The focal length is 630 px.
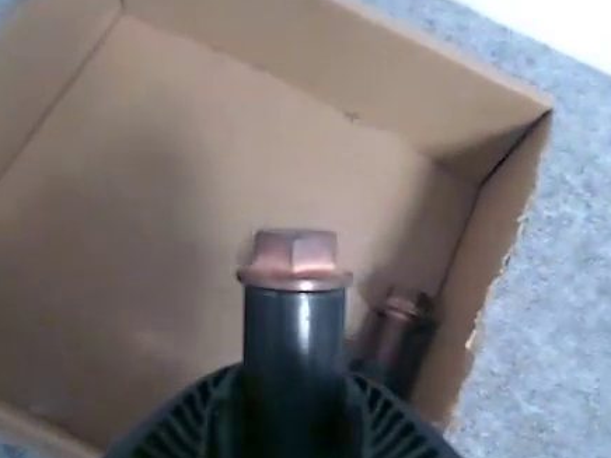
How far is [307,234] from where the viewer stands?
10.6 centimetres

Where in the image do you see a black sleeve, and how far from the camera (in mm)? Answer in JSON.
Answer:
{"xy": [292, 350], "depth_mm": 106}

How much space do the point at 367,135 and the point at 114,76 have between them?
96mm

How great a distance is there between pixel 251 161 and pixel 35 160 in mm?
73

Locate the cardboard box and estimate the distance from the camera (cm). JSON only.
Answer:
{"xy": [323, 55], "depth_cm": 22.0}

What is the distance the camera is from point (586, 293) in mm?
232

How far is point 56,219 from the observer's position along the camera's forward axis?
0.702 feet

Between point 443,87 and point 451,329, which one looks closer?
point 451,329

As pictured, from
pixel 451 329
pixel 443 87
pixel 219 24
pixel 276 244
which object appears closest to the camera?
pixel 276 244

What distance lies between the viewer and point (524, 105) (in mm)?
199

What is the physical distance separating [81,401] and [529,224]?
17.0 cm

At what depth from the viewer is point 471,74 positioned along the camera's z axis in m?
0.198

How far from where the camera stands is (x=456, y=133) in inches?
8.73

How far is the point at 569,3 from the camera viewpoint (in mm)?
258

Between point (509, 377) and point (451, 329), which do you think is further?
point (509, 377)

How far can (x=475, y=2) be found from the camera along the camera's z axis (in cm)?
27.5

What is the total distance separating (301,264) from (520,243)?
157 millimetres

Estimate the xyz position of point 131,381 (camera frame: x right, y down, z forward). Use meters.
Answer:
(-0.054, 0.048, 0.196)

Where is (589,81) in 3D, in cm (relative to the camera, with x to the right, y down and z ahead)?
(12.2, -6.3, 27.3)

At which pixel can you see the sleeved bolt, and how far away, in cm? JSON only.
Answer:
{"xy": [292, 258], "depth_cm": 10.3}
